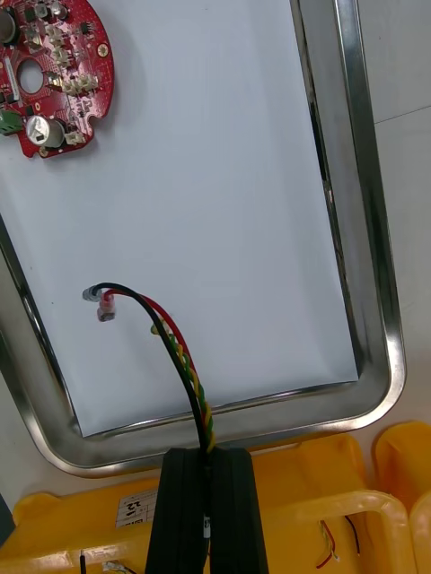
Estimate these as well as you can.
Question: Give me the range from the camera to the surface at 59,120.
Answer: Approximately 20.8 centimetres.

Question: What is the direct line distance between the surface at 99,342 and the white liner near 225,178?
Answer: Approximately 14.5 centimetres.

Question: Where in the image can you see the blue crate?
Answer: Not in view.

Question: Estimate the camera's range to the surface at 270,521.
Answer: Approximately 21.5 centimetres.

